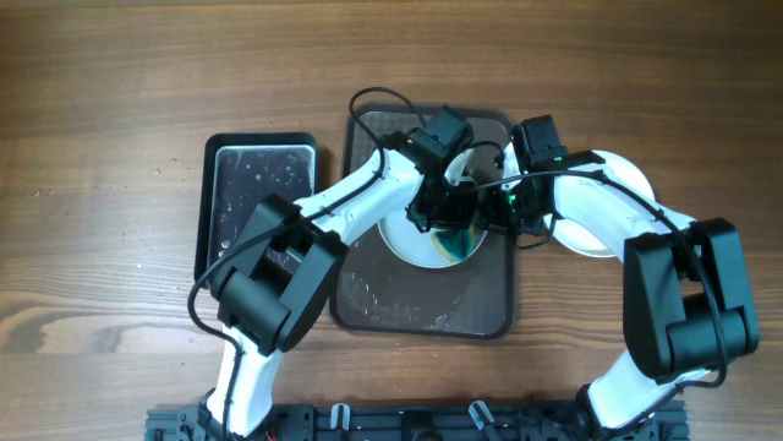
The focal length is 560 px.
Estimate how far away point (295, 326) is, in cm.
49.7
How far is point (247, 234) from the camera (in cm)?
50.4
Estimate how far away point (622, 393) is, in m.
0.608
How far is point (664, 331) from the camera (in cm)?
46.9
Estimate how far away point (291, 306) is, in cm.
49.6
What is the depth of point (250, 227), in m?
0.502
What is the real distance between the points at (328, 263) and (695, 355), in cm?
32.0
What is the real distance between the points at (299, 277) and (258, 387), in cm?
19.7
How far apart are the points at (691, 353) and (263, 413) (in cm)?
47.7
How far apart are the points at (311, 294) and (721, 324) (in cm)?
34.9
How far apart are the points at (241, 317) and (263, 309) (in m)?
0.028
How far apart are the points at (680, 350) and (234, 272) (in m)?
0.397
